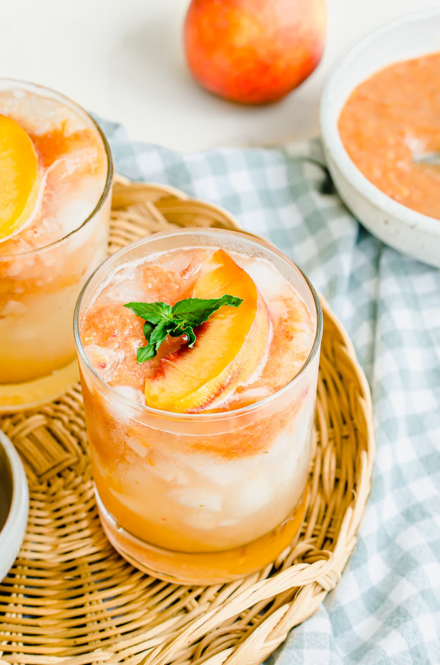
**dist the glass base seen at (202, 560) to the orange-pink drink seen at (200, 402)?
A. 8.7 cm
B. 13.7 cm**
A

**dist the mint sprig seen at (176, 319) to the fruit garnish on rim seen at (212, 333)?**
1.4 cm

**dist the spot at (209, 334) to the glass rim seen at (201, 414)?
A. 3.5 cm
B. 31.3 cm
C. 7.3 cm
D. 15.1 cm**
A

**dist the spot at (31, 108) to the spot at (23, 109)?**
0.4 cm

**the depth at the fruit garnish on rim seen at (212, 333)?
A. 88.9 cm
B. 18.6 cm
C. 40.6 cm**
C

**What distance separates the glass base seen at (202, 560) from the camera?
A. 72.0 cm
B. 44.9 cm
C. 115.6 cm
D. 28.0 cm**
B

